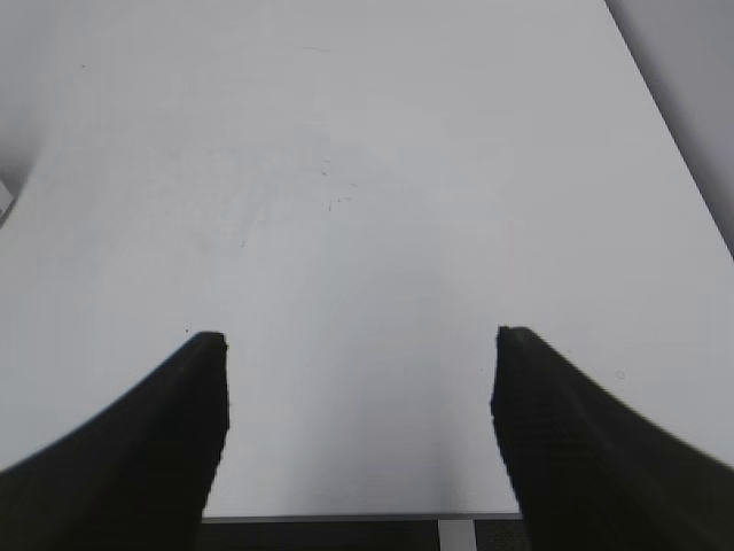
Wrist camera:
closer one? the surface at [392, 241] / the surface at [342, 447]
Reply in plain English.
the surface at [342, 447]
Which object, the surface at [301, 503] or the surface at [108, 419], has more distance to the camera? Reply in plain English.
I'd go with the surface at [301, 503].
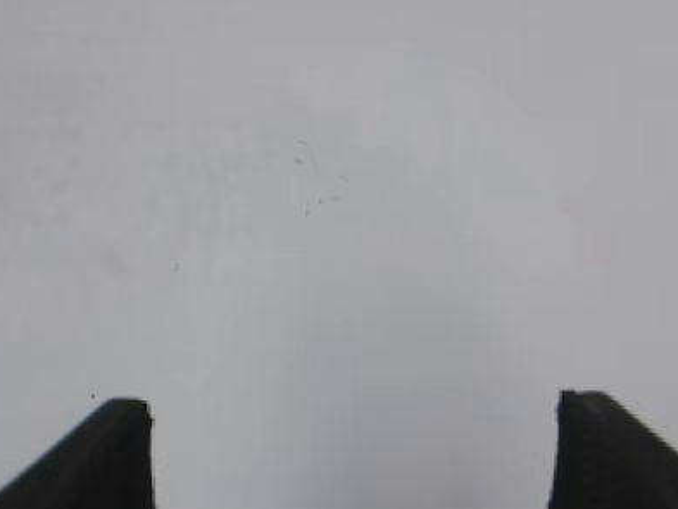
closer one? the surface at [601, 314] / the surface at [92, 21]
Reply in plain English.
the surface at [601, 314]
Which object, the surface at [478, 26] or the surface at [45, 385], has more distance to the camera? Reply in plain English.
I'd go with the surface at [478, 26].
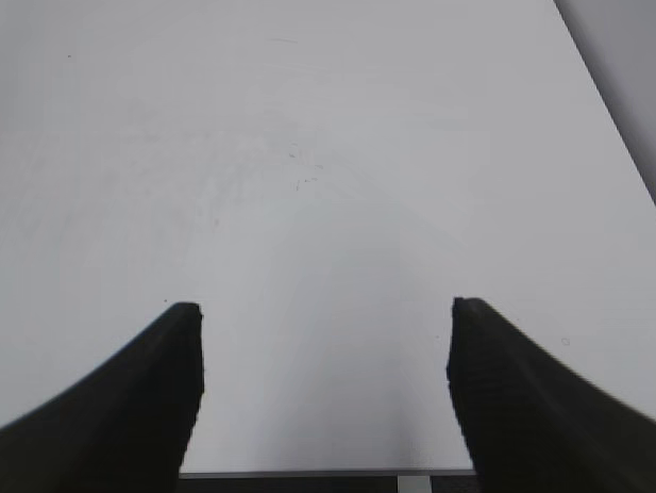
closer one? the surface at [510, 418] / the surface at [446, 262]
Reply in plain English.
the surface at [510, 418]
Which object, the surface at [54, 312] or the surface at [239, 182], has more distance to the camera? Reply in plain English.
I'd go with the surface at [239, 182].
